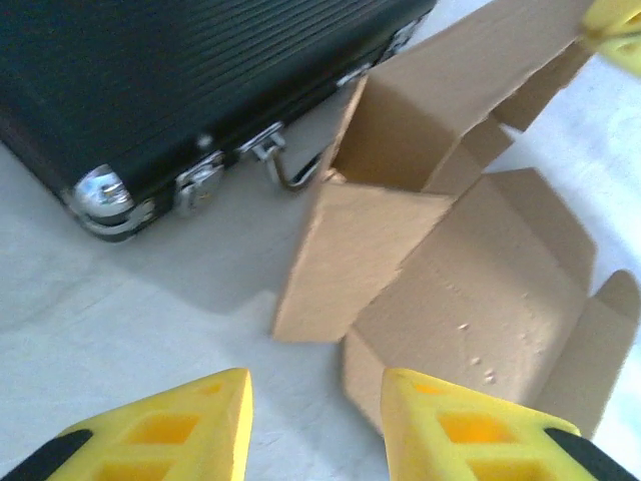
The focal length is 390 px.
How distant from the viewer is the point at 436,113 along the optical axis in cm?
11.8

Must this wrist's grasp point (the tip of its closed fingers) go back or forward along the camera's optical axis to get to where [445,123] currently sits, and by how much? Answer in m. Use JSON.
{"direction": "forward", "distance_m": 0.024}

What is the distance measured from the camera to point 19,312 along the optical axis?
183 mm

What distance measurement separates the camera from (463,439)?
7.1 centimetres

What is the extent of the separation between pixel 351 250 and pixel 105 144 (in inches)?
4.27

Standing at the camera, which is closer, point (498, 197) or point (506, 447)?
point (506, 447)

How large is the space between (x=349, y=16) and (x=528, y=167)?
0.728ft

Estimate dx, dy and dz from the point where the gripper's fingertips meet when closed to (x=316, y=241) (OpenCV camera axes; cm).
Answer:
(0.0, -3.5, 4.1)

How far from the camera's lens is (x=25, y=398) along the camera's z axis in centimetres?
17.3

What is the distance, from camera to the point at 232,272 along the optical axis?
0.744 ft

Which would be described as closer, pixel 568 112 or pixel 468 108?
pixel 468 108

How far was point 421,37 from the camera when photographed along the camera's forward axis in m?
0.37

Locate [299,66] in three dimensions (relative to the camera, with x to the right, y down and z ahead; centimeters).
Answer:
(-0.8, -9.6, 21.5)

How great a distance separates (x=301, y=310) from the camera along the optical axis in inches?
7.28

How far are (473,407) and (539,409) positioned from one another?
0.25 metres

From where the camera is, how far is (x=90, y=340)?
18.9 cm

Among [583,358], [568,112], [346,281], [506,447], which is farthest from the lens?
[568,112]

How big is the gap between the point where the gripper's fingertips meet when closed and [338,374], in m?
0.14

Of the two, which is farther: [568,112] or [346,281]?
[568,112]

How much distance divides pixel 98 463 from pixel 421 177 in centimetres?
11.5

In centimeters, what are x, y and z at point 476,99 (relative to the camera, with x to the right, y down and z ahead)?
(5.1, -4.5, 12.3)

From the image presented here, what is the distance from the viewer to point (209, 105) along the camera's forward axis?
185 millimetres

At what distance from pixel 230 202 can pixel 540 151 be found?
306mm

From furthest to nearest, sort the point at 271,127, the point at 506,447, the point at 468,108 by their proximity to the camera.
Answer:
the point at 271,127 → the point at 468,108 → the point at 506,447

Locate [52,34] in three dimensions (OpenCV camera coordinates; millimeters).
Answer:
(-112, -88, 166)

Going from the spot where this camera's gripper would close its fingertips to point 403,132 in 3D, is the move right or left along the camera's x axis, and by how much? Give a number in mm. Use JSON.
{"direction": "right", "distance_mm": 28}

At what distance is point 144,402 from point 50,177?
0.442 ft
